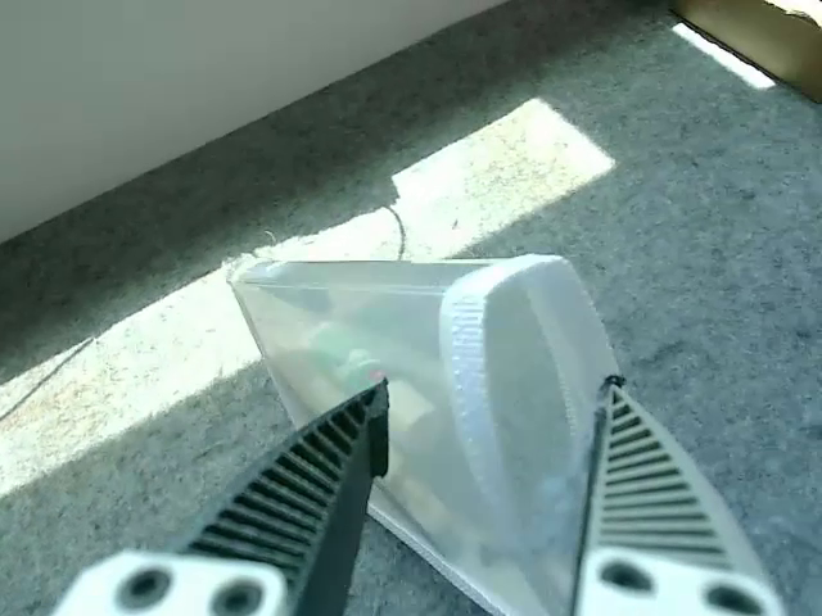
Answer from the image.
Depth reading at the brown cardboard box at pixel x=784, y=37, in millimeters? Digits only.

424

